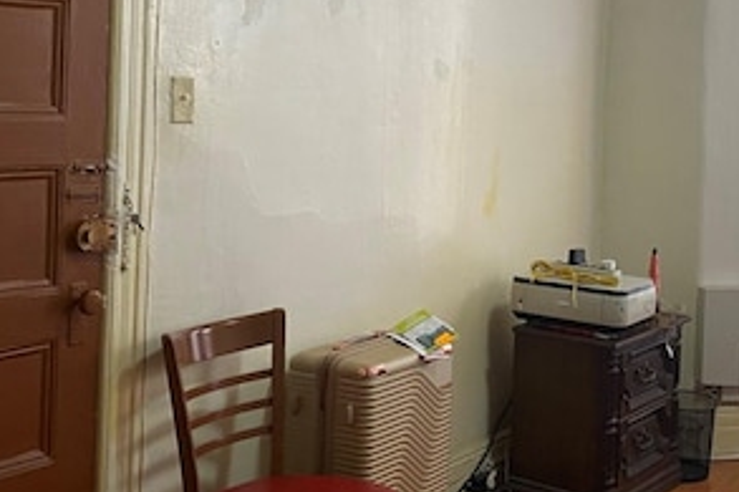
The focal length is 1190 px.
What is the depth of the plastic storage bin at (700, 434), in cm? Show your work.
Opposite edges: (697, 387), (697, 482)
Actual size ~ 34.6 cm
Apparent size = 482 - 387 = 95 px
Distance = focal length * actual size / apparent size = 1190 * 34.6 / 95 = 433.4 cm
